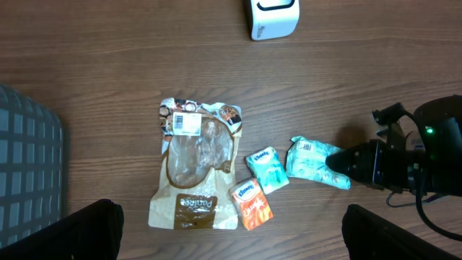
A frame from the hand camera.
What's the approach distance from the fingertips to the grey gridded basket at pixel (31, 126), in cm? Number only.
Answer: 20.8
What's the approach distance from the fingertips to the white barcode scanner, in cm? Number only.
Answer: 39.8
What's the approach distance from the fingertips to the barcode label at pixel (186, 120), in cm? Number only.
Answer: 30.5
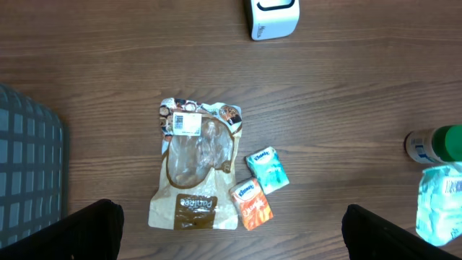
What's the approach distance from the fingertips to the white barcode scanner, in cm? Number only.
Answer: 39.8
What's the approach distance from the fingertips to the grey gridded basket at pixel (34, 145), in cm? Number only.
Answer: 19.9
What's the approach distance from the fingertips to the barcode label at pixel (186, 120), in cm? Number only.
Answer: 30.5
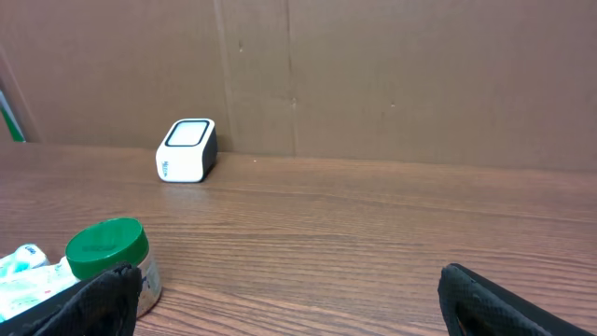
What's the approach distance from the fingertips to the jar, in cm? Number only.
Answer: 15.1
